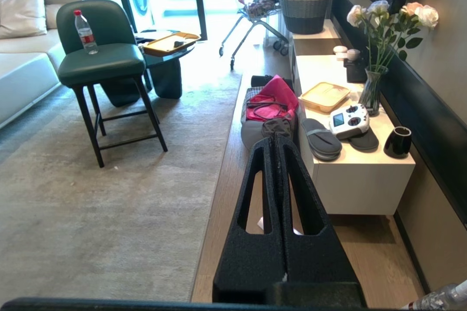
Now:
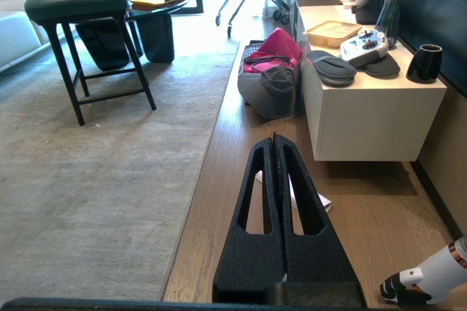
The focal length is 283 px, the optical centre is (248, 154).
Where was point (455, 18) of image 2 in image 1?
[424, 103]
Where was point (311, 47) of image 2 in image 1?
[306, 112]
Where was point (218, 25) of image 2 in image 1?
[221, 56]
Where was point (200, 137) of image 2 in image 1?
[208, 181]
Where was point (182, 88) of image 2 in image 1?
[190, 128]
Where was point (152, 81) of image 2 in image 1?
[162, 119]
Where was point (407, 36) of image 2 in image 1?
[389, 101]
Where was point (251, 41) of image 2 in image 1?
[253, 80]
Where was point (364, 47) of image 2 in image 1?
[349, 122]
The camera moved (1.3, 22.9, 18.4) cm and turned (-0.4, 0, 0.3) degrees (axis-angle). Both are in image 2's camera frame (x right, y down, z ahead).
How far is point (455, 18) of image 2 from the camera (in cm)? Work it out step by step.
Match in image 1: (424, 103)
Lens distortion: too large to triangulate
Estimated depth ~ 88.6 cm
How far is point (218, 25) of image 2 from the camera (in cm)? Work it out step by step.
Match in image 1: (221, 56)
Lens distortion: small
With the camera's turn undone = (221, 56) rotated by (0.4, 0, -0.3) degrees = (220, 54)
Disparity in y = 54 - 25 = 29 px
Pixels from centre = 54 - 154 = -100 px
Depth = (focal length * move down - pixels from centre * move ahead) / disparity = (283 * 22.9 - (-100) * 18.4) / 29 = (6480.7 - (-1840)) / 29 = 8320.7 / 29 = 286.9 cm
